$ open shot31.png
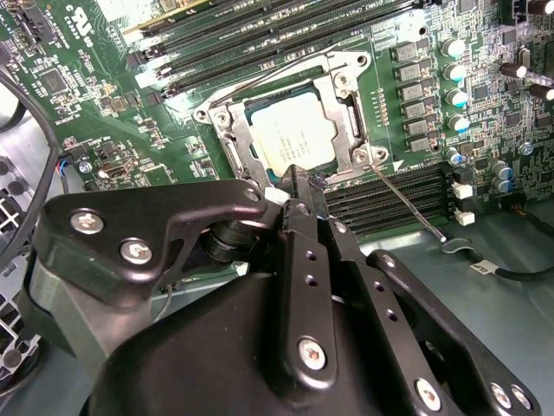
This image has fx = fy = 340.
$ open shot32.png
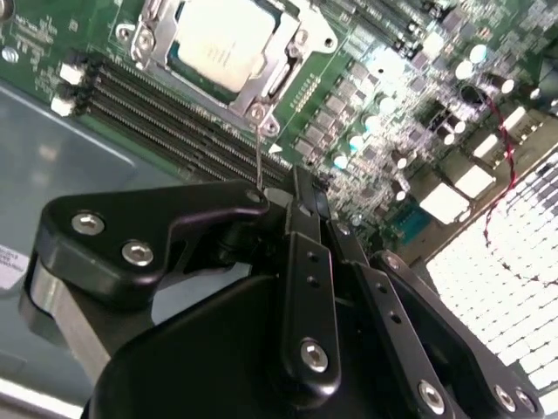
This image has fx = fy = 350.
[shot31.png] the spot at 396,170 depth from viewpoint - 212 millimetres
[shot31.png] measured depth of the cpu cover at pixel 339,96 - 187 millimetres
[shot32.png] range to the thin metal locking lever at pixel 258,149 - 210 millimetres
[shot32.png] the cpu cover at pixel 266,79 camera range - 186 millimetres
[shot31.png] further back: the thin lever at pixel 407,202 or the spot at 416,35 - The thin lever at pixel 407,202
